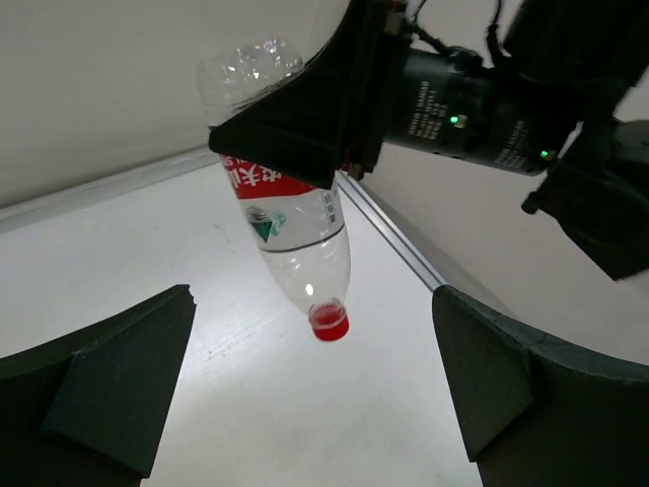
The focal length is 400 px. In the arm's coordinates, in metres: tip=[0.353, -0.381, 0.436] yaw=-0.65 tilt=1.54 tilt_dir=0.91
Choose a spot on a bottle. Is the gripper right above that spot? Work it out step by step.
Bottle: at (294, 217)
Going straight down, the gripper lands at: (206, 463)
Error right in the image ~ 0.008 m
Error up in the image ~ 0.098 m
Image right, in the arm's axes = (cos(yaw), sin(yaw)) = (cos(-0.65), sin(-0.65)) = (0.796, -0.605)
Image up, in the arm's axes = (-sin(yaw), cos(yaw)) = (0.605, 0.796)
Move = error right * image right + error up * image up = 0.008 * (0.796, -0.605) + 0.098 * (0.605, 0.796) = (0.066, 0.073) m
New position = tip + move = (0.353, -0.381) + (0.066, 0.073) = (0.419, -0.308) m
Distance to move = sqrt(0.066**2 + 0.073**2) = 0.098 m
Lined up (within 0.02 m)? 0.098 >= 0.02, so no
